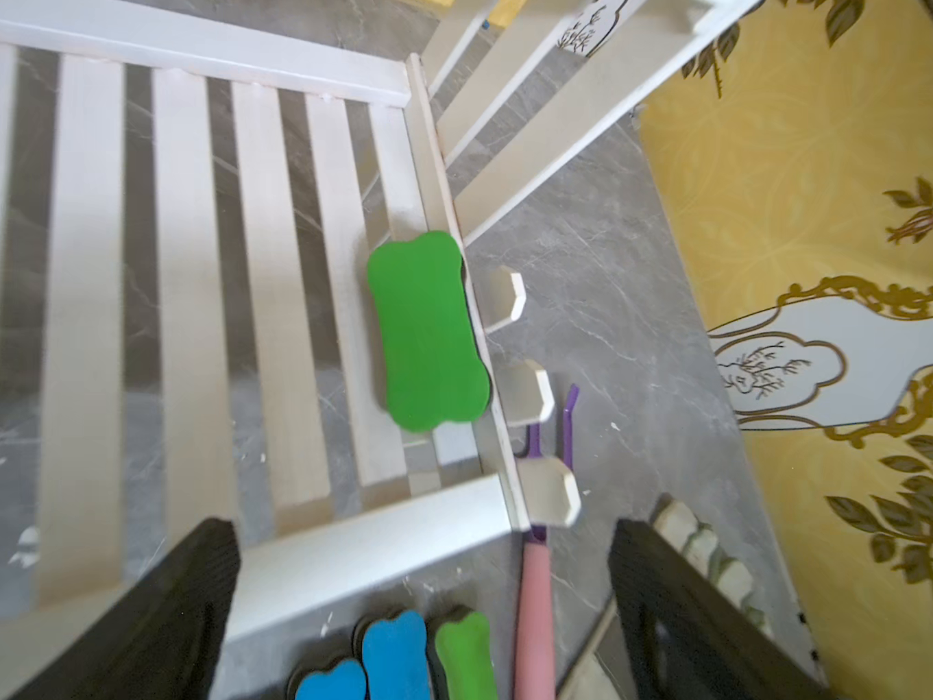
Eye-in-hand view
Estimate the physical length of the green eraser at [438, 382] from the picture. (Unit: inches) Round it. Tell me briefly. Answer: Around 3 inches, longest side.
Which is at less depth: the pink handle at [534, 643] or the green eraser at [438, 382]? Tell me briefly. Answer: The green eraser is nearer.
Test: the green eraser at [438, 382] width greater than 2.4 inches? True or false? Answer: False.
